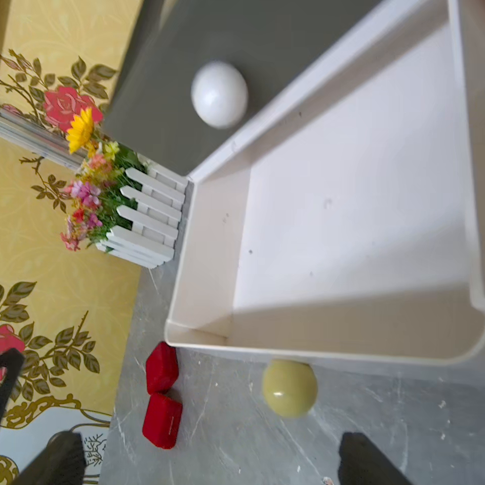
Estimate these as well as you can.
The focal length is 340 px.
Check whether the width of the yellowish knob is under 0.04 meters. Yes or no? Yes
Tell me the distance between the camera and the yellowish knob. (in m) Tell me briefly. Close to 0.172 meters.
